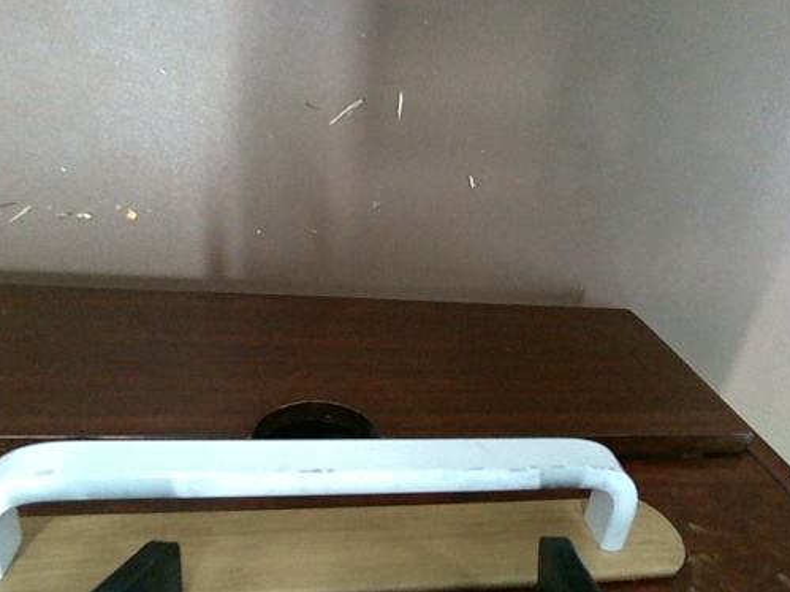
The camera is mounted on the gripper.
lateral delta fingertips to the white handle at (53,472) 6.6 centimetres to the left
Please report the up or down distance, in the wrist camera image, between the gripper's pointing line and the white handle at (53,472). 3.2 centimetres up
